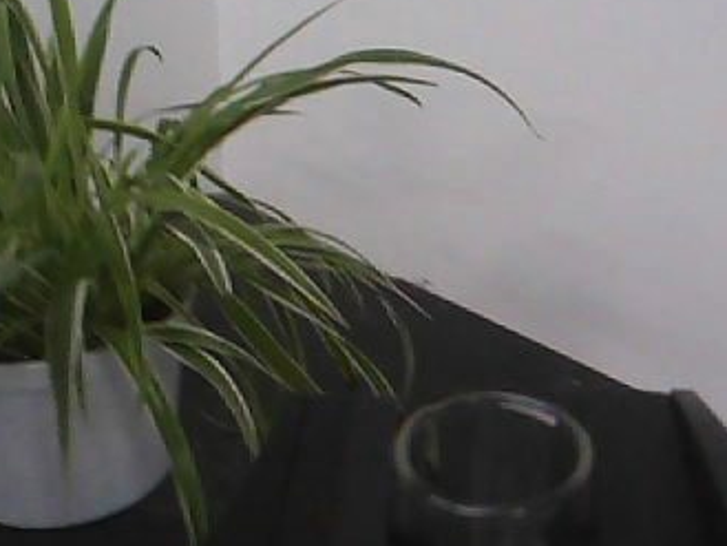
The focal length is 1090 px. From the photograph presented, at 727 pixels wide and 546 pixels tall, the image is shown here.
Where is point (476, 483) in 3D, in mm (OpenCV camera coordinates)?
(10, 18, 95)

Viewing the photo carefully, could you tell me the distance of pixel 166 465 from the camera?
780 mm

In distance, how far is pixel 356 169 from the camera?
105.9 cm

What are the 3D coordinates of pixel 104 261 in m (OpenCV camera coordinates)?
(-0.149, -0.007, 0.662)

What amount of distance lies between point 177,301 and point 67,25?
18.5 centimetres

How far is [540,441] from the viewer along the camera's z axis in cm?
9.9

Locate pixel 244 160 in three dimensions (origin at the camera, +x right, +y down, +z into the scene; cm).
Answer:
(-12.8, -12.2, 119.7)

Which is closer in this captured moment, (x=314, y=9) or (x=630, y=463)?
(x=630, y=463)

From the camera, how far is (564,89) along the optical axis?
83.5cm

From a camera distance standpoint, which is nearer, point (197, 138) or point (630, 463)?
point (630, 463)

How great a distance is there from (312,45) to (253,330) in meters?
0.460

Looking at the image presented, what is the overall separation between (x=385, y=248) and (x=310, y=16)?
0.764 ft

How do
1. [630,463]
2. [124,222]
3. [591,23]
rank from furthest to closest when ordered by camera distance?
[591,23], [124,222], [630,463]

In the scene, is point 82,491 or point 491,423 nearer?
point 491,423

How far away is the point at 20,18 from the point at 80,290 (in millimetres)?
218

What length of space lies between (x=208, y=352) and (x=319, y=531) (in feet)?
1.869

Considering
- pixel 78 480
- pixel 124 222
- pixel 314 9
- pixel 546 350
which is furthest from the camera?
pixel 314 9

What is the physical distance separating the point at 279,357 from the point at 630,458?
59.8 cm

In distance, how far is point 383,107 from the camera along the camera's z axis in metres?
1.003

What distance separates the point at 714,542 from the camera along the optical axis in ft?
0.288

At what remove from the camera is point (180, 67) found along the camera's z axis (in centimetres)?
116.8

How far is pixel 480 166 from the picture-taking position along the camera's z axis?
0.931 metres

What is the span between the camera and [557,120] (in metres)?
0.851
